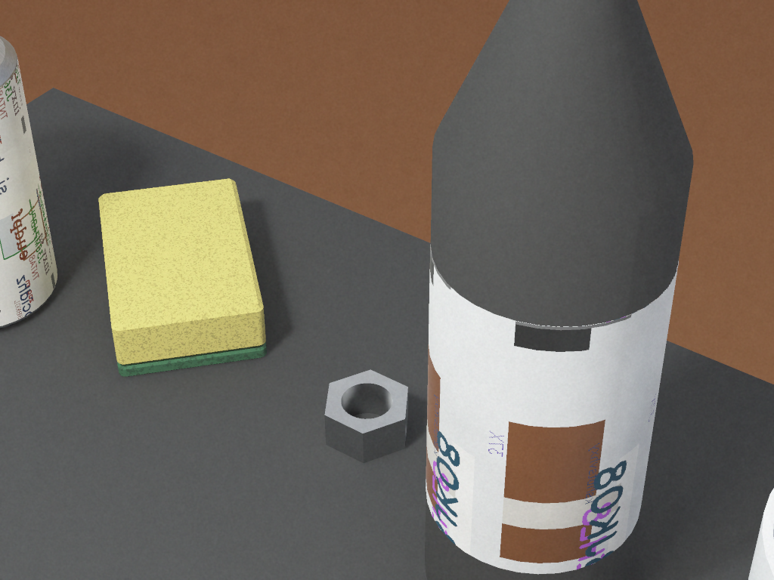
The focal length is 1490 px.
(1) Can you estimate how far the sponge at pixel [181, 278] is from the point at [590, 17]?
Options: 44.5 cm | 29.4 cm
Solution: 29.4 cm
(2) how far is the point at [717, 343] from the nut at pixel [370, 431] in real life
Options: 574.0 cm | 143.8 cm | 287.3 cm
Solution: 143.8 cm
(3) Please identify which of the point at [415, 344] and the point at [717, 343] is nearest the camera.
Options: the point at [415, 344] | the point at [717, 343]
Solution: the point at [415, 344]
